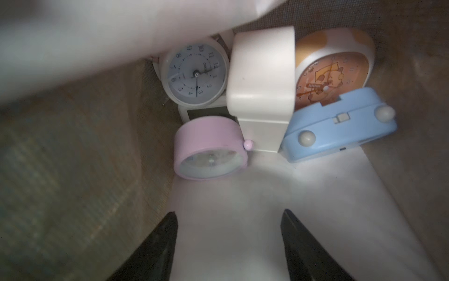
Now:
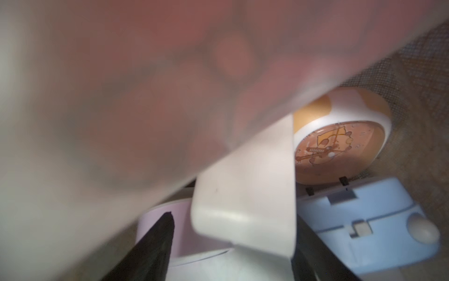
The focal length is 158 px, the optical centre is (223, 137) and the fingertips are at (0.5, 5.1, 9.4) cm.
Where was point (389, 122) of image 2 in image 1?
[373, 55]
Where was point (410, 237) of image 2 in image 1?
[376, 119]
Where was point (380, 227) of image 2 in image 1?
[356, 115]
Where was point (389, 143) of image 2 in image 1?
[374, 78]
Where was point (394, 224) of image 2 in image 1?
[366, 112]
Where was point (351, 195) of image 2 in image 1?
[338, 99]
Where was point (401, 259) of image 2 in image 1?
[368, 133]
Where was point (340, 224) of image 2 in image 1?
[327, 117]
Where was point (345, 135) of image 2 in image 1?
[338, 71]
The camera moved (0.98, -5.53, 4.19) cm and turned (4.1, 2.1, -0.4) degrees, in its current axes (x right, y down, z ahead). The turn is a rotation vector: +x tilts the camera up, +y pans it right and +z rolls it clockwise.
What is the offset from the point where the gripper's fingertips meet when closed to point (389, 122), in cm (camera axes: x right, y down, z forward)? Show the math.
In image 1: (373, 55)
Lens distortion: small, but non-square pixels can throw off triangulation
Estimated depth ≈ 13.1 cm
Right of the camera ≈ 13.9 cm
Down from the camera ≈ -1.1 cm
Offset = (right, down, depth) - fingertips = (13.9, -1.1, 13.1) - (0.5, 5.1, 9.4) = (13.4, -6.2, 3.7) cm
Would the fingertips close on that exact spot? no
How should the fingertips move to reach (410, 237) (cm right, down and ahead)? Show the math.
In image 1: (376, 119)
Lens distortion: small
With the camera's turn undone = (376, 119) rotated by (-4.1, -2.1, 0.4) degrees = (364, 132)
Parallax in y = 132 - 237 = -105 px
Pixels from centre = 132 - 137 = -5 px
Depth = (focal length * move down - pixels from centre * move ahead) / parallax = (158 * (-5.53) - (-5) * 4.19) / (-105) = (-873.74 - (-20.95)) / (-105) = -852.79 / (-105) = 8.1 cm
Right of the camera ≈ 9.7 cm
Down from the camera ≈ 4.9 cm
Offset = (right, down, depth) - fingertips = (9.7, 4.9, 8.1) - (0.5, 5.1, 9.4) = (9.2, -0.2, -1.3) cm
Would the fingertips close on that exact spot? no
